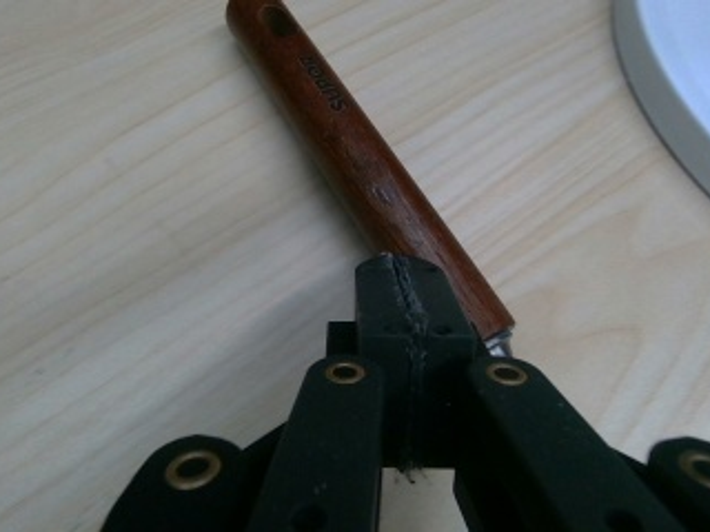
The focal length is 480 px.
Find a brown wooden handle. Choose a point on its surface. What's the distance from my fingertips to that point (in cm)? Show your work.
Where the fingertips would meet: at (394, 298), depth ~ 11.4 cm
Brown wooden handle: at (400, 222), depth ~ 9.7 cm
Ahead = object depth - fingertip depth = 9.7 - 11.4 = -1.7 cm
Right of the fingertips ~ 0.0 cm
Down from the fingertips ~ -1.6 cm
Distance = sqrt(ahead**2 + right**2 + down**2) = sqrt((-1.7)**2 + 0.0**2 + (-1.6)**2) = 2.3 cm
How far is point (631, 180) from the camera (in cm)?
14.2
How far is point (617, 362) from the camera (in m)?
0.12
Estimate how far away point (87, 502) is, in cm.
9.9
